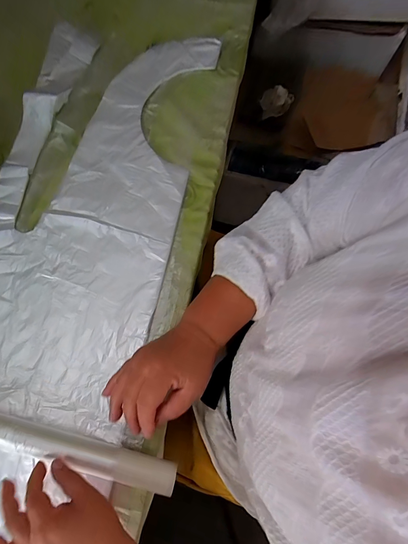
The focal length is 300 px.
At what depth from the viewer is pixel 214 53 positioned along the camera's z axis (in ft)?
1.938

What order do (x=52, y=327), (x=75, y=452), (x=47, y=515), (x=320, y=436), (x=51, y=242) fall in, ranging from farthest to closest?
(x=51, y=242) > (x=52, y=327) > (x=75, y=452) > (x=47, y=515) > (x=320, y=436)

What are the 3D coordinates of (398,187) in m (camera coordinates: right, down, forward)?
(0.138, -0.056, 0.268)

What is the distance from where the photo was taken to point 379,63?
1.186 metres

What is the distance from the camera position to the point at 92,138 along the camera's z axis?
20.28 inches

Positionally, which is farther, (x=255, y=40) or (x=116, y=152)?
(x=255, y=40)

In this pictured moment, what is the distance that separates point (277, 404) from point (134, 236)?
31.8 centimetres

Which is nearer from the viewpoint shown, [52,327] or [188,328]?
[188,328]

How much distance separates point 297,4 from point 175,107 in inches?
26.35

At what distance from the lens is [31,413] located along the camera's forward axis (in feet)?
1.162

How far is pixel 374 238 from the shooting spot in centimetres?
25.9

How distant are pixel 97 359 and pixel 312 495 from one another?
0.300m

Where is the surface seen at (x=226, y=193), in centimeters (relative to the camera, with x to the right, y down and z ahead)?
(4.8, -22.2, 101.3)

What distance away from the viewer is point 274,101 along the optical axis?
97.5cm

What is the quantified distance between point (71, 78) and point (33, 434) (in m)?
0.585

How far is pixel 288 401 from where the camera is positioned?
239 mm

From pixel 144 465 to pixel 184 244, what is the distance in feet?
1.028

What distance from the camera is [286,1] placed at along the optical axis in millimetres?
980

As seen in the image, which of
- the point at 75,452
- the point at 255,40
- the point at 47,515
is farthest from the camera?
the point at 255,40

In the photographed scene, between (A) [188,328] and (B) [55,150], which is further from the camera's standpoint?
(B) [55,150]

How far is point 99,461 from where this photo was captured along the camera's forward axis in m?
0.318

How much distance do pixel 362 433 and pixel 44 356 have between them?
38.2 centimetres

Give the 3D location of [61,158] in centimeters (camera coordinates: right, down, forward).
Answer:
(-24.7, -18.3, 51.0)
